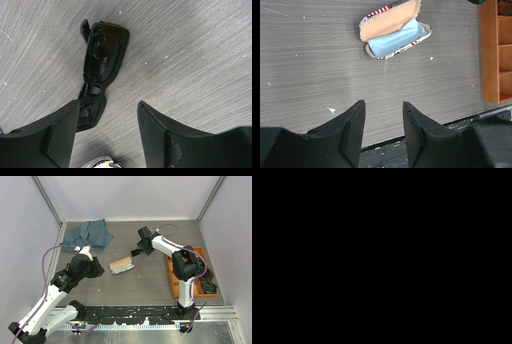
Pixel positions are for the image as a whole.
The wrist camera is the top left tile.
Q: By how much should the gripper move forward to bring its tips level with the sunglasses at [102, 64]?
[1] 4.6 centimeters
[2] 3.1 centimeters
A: [2] 3.1 centimeters
